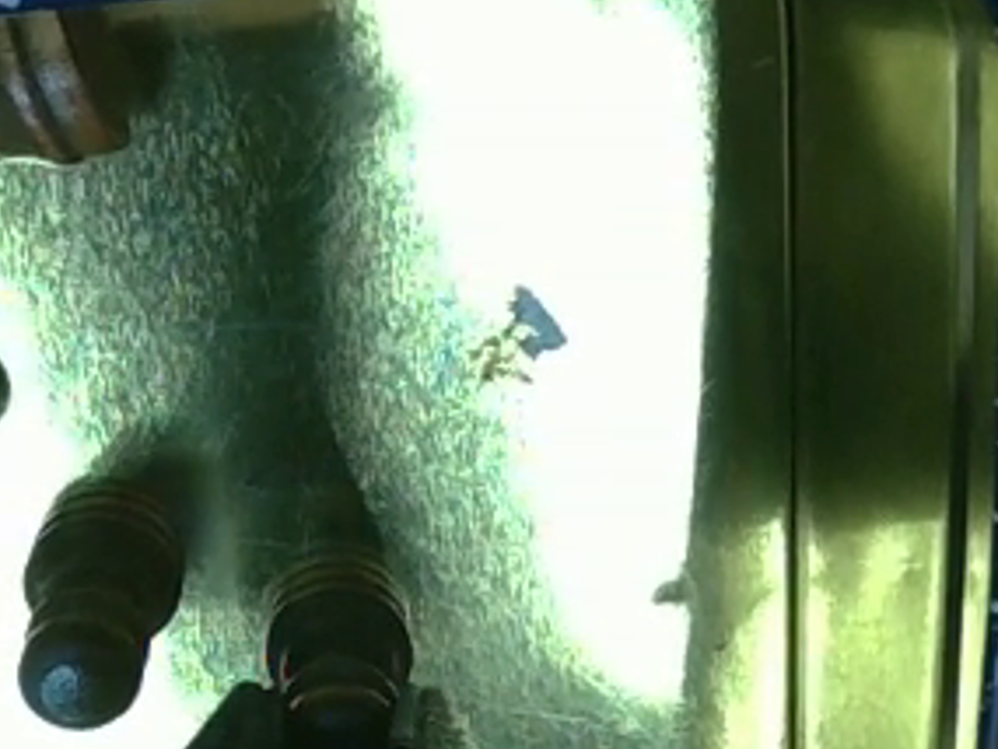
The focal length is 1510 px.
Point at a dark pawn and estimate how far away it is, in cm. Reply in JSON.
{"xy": [337, 649], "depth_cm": 15.3}
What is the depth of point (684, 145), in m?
0.144
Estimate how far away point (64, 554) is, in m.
0.151
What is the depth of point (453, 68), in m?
0.140
